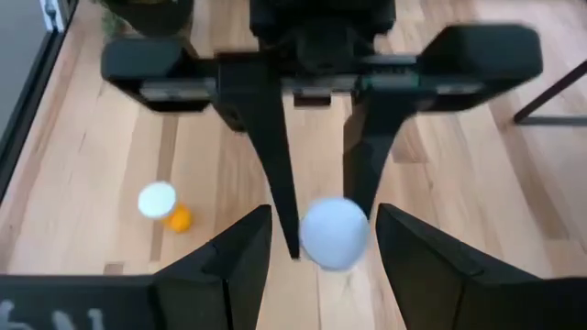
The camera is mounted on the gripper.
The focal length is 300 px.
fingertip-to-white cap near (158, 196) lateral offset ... left by 11 cm
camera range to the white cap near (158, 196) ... 21 cm
